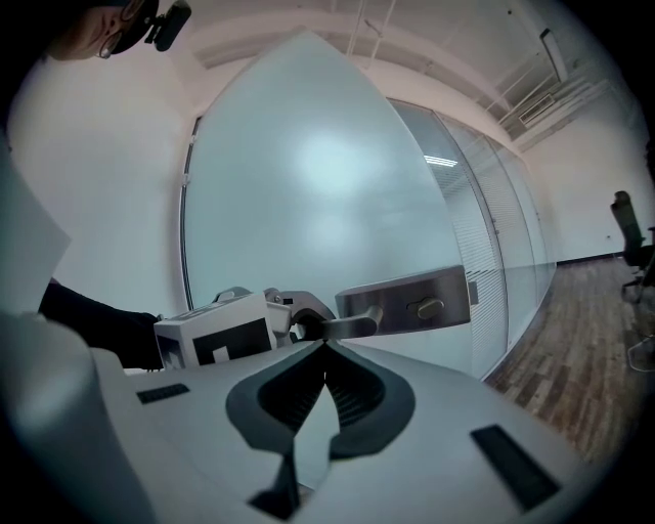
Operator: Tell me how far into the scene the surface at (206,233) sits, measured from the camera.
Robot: 39.2 centimeters.
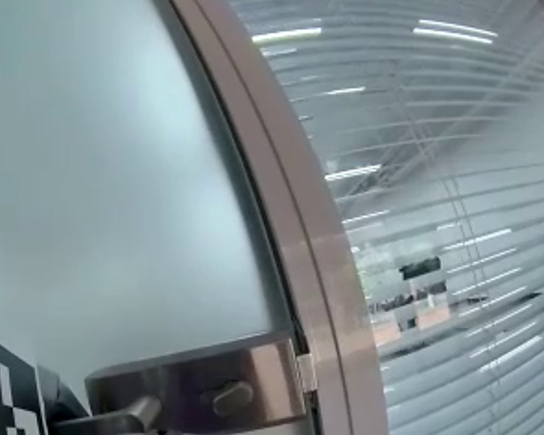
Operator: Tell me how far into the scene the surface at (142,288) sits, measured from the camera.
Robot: 22.4 centimeters.
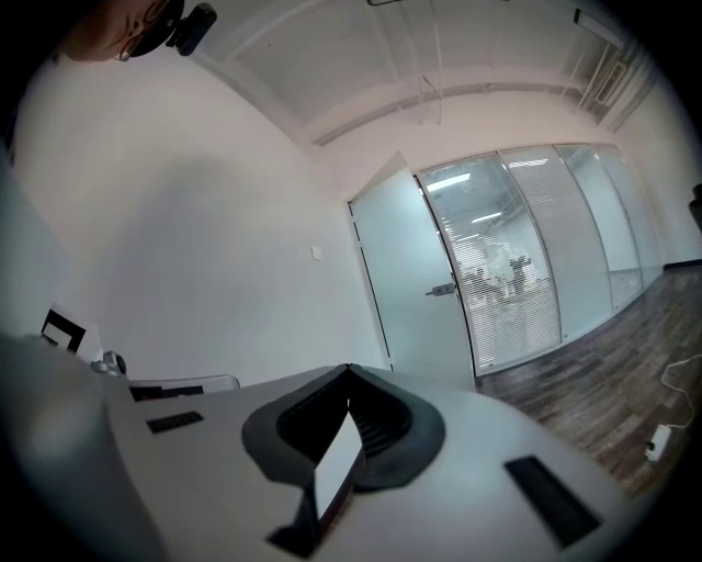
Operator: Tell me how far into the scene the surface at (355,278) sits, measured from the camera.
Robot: 162.7 centimeters.
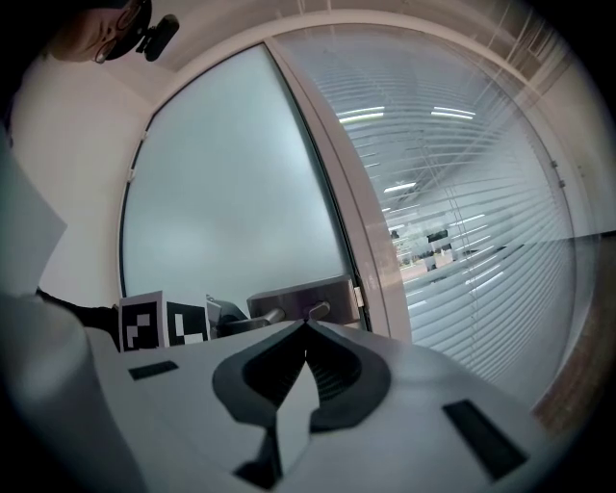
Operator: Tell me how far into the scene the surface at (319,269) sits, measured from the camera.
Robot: 23.0 centimeters.
